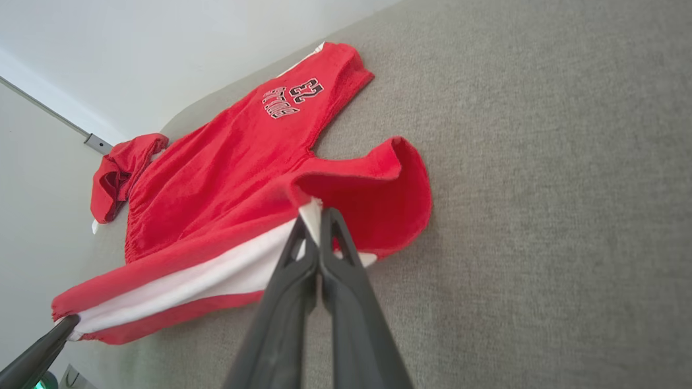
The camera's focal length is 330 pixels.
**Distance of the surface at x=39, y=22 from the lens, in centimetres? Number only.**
68.3

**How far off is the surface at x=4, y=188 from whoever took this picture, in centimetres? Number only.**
88.4

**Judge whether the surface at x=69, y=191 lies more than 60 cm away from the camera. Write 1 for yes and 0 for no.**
1

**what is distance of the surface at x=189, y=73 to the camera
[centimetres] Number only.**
77.9

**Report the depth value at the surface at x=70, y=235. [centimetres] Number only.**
98.4

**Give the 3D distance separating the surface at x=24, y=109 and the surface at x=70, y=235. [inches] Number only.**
17.1

